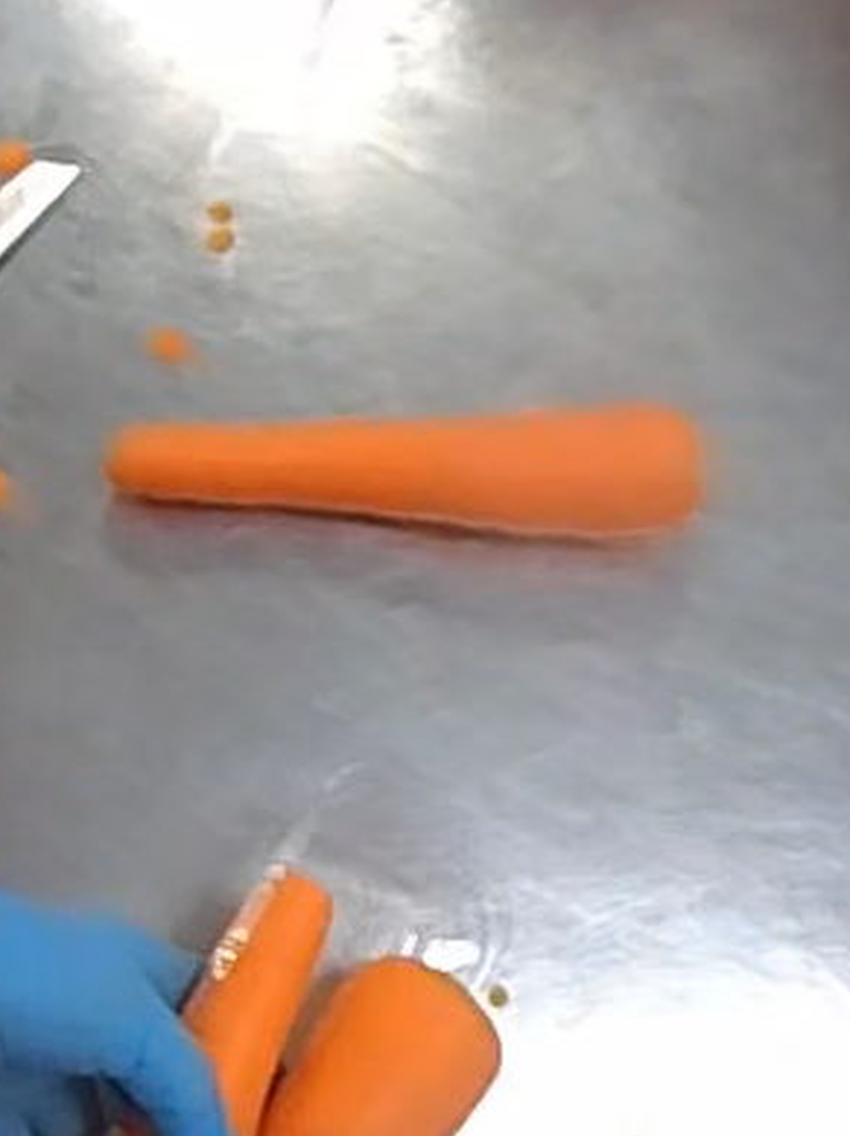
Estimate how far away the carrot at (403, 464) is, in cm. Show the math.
Endpoints: (119, 494), (705, 468)
Physical size ≈ 19.1 cm
Size in the image = √((705 - 119)² + (494 - 468)²) = 587 px
Focal length ≈ 1820 px
Depth = focal length × physical size / size in the image = 1820 × 19.1 / 587 = 59.2 cm
